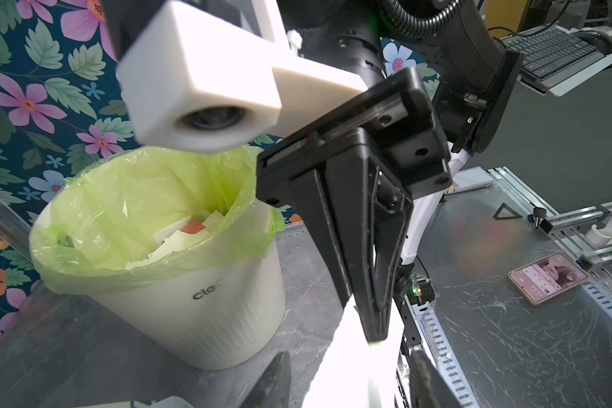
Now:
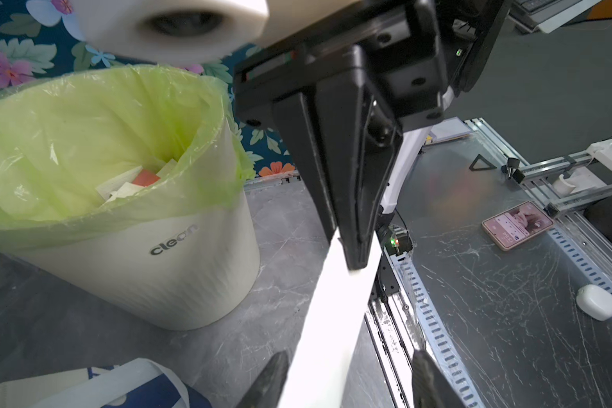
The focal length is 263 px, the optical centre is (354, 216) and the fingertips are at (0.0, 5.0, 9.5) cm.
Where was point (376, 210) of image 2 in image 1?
[392, 273]
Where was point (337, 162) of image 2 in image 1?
[348, 230]
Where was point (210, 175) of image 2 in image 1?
[248, 230]
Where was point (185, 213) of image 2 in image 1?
[224, 263]
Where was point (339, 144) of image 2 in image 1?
[349, 212]
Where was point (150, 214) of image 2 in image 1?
[196, 264]
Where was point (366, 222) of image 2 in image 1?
[383, 290]
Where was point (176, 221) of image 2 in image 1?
[216, 270]
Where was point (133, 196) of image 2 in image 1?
[185, 250]
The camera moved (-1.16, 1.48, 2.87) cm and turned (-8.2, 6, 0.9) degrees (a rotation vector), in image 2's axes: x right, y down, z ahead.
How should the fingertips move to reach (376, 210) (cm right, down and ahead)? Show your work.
In image 1: (392, 273)
Lens distortion: small, but non-square pixels can throw off triangulation
Estimated depth ≈ 13.8 cm
Right of the camera = (x - centre x) · depth / focal length = (376 - 354) · 13.8 / 263 = 1.2 cm
Down from the camera = (y - centre y) · depth / focal length = (210 - 216) · 13.8 / 263 = -0.3 cm
From the fingertips = (right, down, depth) - fingertips = (1.2, -0.3, 13.8) - (0.0, 5.0, 9.5) = (1.2, -5.3, 4.3) cm
Would closing now pinch that exact spot? no
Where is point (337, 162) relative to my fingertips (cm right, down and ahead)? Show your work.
In image 1: (348, 230)
Lens distortion: small, but non-square pixels can throw off triangulation
Estimated depth ≈ 11.4 cm
Right of the camera = (x - centre x) · depth / focal length = (337 - 354) · 11.4 / 263 = -0.7 cm
Down from the camera = (y - centre y) · depth / focal length = (162 - 216) · 11.4 / 263 = -2.3 cm
From the fingertips = (right, down, depth) - fingertips = (-0.7, -2.3, 11.4) - (0.0, 5.0, 9.5) = (-0.7, -7.3, 1.9) cm
Would closing now pinch that exact spot? no
